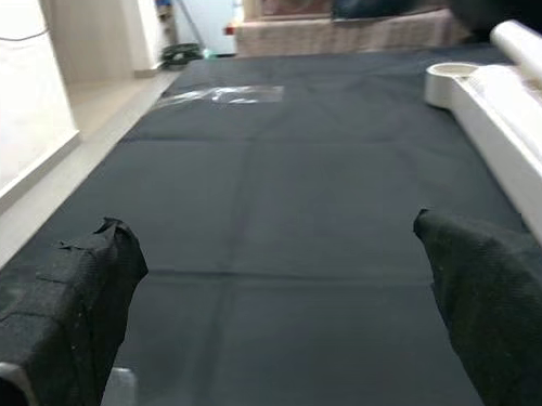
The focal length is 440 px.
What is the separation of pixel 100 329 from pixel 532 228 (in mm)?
267

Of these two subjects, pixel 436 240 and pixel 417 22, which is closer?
pixel 436 240

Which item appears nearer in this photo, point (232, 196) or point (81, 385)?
point (81, 385)

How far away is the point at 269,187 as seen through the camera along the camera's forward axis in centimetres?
34.0

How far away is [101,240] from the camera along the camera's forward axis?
0.084m

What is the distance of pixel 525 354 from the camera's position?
0.069 metres

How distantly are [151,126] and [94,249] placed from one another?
40.8cm

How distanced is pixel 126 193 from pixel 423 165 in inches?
9.27

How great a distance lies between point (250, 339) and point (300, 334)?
24 mm

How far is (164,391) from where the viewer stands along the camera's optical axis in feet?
0.627

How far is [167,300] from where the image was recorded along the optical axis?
0.239 meters

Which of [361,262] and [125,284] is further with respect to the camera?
[361,262]

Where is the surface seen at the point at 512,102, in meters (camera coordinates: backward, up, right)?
(-0.358, 0.079, 0.189)

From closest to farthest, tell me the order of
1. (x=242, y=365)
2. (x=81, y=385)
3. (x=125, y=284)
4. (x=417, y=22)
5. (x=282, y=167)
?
(x=81, y=385) → (x=125, y=284) → (x=242, y=365) → (x=282, y=167) → (x=417, y=22)

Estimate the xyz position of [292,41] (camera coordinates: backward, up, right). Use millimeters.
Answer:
(-976, 352, 48)

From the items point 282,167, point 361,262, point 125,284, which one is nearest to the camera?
point 125,284

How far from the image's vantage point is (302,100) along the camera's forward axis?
1.665ft

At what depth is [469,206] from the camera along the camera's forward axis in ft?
0.997

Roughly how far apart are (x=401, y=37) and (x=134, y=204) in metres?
0.800

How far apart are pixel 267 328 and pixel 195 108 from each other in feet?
1.127

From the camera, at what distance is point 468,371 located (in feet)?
0.281

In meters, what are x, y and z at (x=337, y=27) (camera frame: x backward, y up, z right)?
(-0.952, 0.372, 0.143)

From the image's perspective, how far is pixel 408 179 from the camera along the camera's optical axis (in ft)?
1.119
